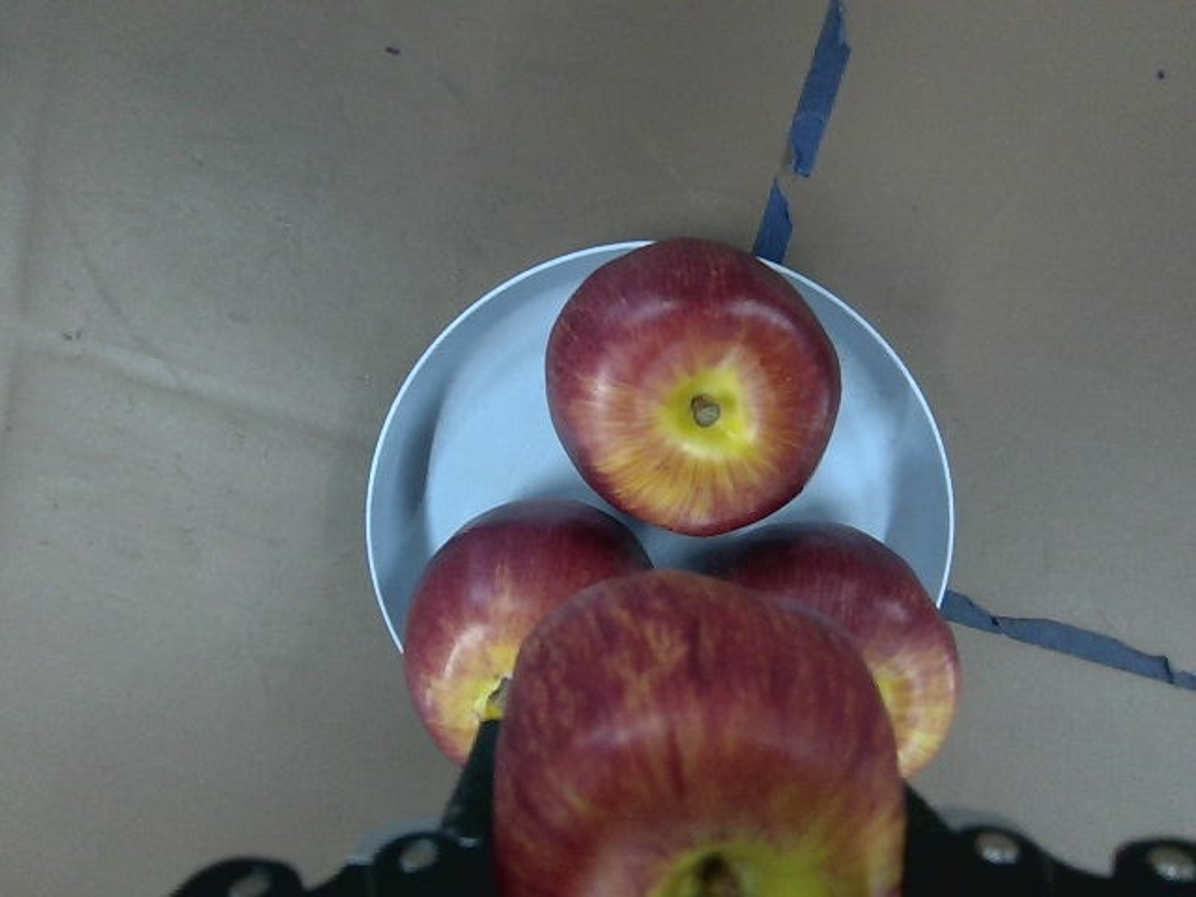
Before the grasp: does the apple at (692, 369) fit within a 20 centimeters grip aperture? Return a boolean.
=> true
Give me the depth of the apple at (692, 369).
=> About 20.8 centimeters.
